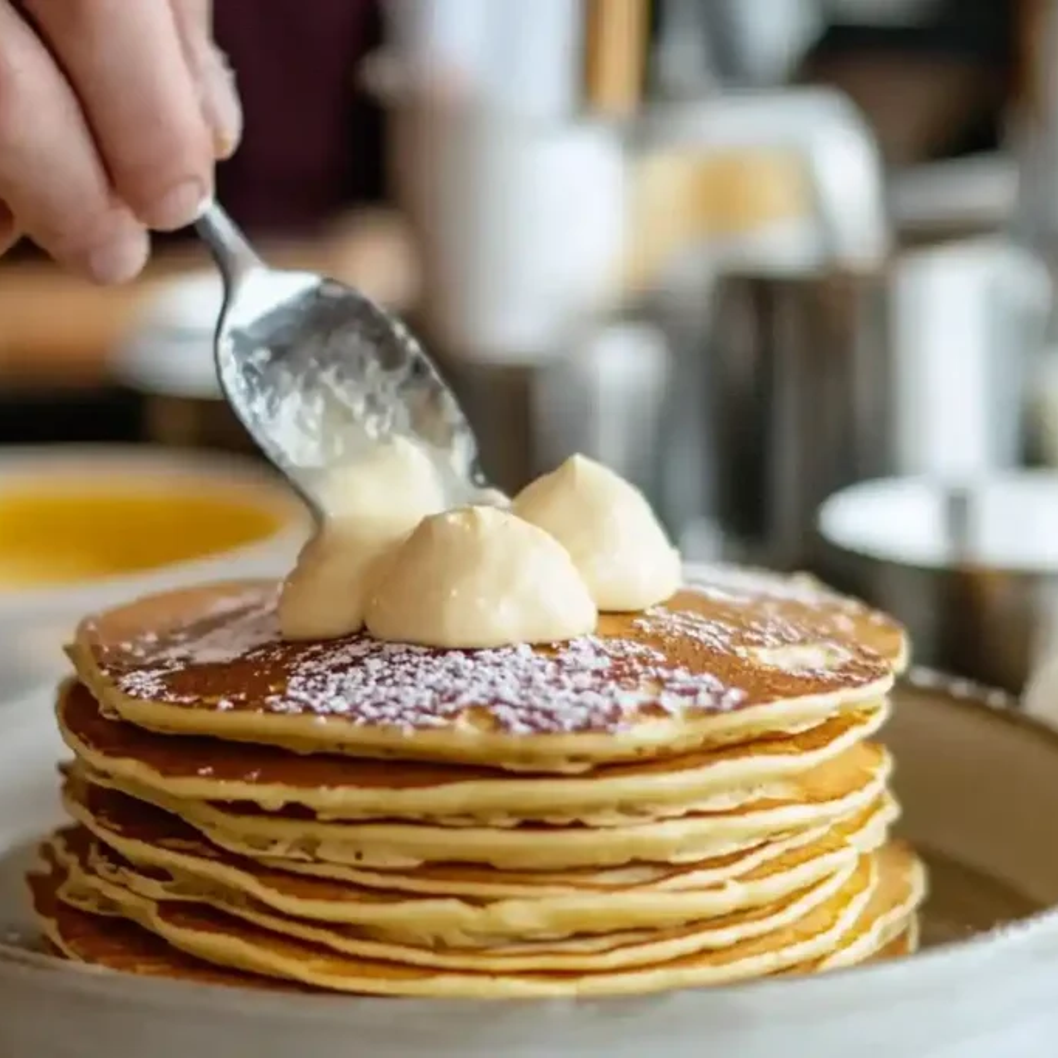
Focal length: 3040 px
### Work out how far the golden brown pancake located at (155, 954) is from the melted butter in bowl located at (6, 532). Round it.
About 0.36 metres

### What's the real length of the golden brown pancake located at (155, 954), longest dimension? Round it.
About 0.15 metres

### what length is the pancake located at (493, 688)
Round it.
About 0.14 metres

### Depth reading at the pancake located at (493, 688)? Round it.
About 0.50 metres

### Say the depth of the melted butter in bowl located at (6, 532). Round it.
About 0.85 metres

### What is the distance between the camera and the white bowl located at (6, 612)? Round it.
About 0.69 metres

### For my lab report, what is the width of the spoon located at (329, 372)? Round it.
About 0.04 metres

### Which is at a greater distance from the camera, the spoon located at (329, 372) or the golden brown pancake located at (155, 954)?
The spoon

